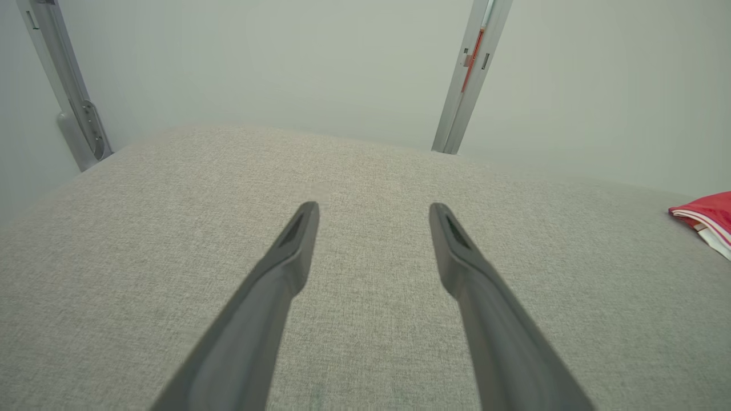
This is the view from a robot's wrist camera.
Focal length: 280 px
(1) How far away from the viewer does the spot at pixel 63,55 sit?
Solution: Seen from the camera, the spot at pixel 63,55 lies at a depth of 655 millimeters.
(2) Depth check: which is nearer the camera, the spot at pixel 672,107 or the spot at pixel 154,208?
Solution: Weighing the spot at pixel 672,107 against the spot at pixel 154,208 for camera distance, the nearer is the spot at pixel 154,208.
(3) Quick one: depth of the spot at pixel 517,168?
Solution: Relative to the camera, the spot at pixel 517,168 sits at a depth of 457 millimeters.
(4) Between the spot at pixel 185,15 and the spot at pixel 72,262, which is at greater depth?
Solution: Between the spot at pixel 185,15 and the spot at pixel 72,262, the more distant from the lens is the spot at pixel 185,15.
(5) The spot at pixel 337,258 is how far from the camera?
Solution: The range from the camera to the spot at pixel 337,258 is 236 millimeters.
